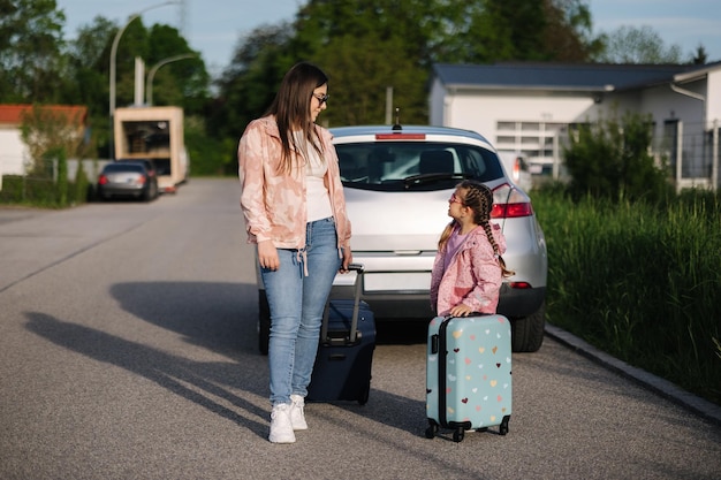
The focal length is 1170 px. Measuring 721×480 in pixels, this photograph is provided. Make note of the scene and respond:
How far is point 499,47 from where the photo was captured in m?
73.5

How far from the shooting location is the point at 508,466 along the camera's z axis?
16.9 feet

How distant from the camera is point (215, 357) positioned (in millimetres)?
8234

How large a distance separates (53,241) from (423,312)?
43.4 ft

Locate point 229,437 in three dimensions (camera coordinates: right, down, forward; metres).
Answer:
(-0.64, 0.96, 5.70)

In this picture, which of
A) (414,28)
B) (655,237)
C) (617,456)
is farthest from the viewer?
(414,28)

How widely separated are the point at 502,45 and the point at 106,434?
69691 millimetres

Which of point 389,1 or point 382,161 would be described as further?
point 389,1

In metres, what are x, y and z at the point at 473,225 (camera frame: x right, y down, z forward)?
(0.57, -0.08, 5.90)

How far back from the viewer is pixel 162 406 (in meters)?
6.45

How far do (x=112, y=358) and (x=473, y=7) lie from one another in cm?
6696

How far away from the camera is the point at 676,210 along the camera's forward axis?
33.9 ft

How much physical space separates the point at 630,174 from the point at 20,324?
453 inches

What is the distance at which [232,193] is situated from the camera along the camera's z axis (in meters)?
45.7

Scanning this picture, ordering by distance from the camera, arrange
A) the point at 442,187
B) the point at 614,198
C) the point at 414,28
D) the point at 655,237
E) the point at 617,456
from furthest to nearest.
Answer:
the point at 414,28 > the point at 614,198 > the point at 655,237 > the point at 442,187 > the point at 617,456

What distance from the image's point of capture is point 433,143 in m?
8.09

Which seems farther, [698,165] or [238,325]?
[698,165]

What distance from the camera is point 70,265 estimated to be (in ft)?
50.5

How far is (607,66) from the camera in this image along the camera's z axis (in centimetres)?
5491

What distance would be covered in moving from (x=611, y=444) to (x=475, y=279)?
103cm

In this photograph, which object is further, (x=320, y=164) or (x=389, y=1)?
(x=389, y=1)

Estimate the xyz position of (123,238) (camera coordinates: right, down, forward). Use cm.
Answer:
(-419, -2, 2075)

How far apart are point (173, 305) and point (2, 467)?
20.7 feet
